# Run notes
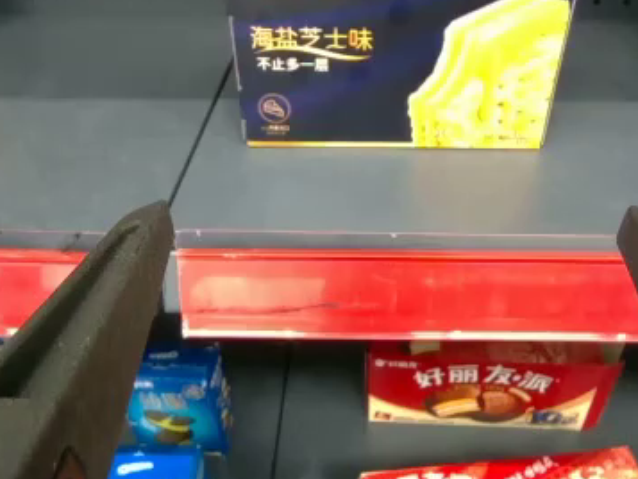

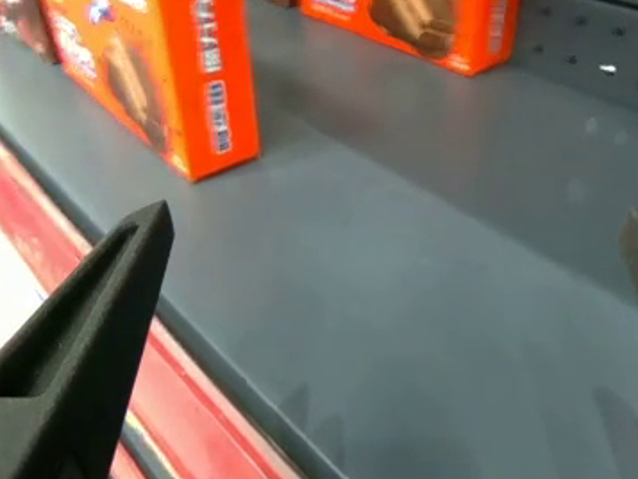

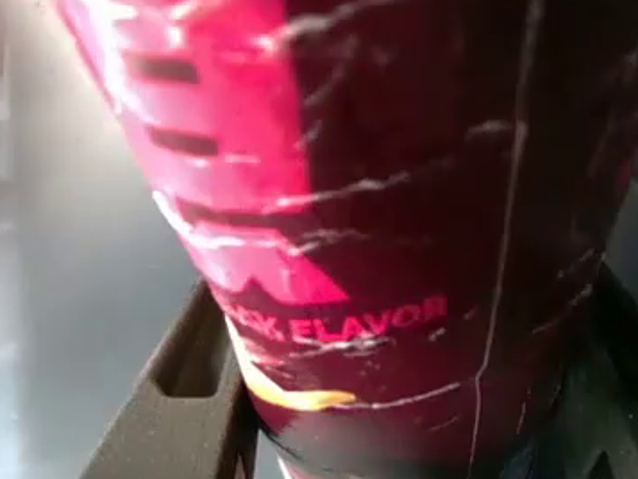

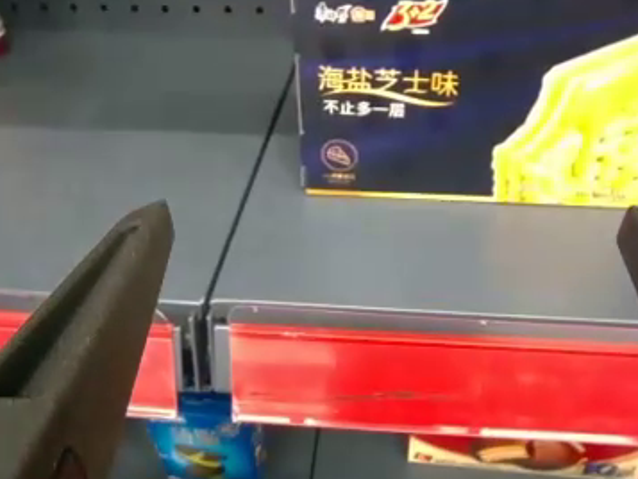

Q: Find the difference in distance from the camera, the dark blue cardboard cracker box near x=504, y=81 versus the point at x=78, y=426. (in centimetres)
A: Close to 17.2 cm.
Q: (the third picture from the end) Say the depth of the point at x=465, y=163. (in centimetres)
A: Approximately 33.7 cm.
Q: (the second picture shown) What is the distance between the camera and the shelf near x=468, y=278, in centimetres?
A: Looks like 27.3 cm.
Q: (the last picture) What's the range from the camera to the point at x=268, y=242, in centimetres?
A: Maybe 27.1 cm.
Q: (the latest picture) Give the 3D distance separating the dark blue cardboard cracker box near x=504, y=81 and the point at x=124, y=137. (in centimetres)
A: roughly 21.5 cm
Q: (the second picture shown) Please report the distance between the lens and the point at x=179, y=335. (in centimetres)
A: Looks like 26.2 cm.
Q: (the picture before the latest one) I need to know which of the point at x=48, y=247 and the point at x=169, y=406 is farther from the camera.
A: Looks like the point at x=48, y=247.
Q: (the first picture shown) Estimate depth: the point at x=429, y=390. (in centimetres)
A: 64.4 cm.
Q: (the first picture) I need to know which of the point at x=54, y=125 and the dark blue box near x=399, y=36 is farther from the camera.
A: the point at x=54, y=125
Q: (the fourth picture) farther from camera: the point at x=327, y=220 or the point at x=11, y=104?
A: The point at x=11, y=104, by depth.
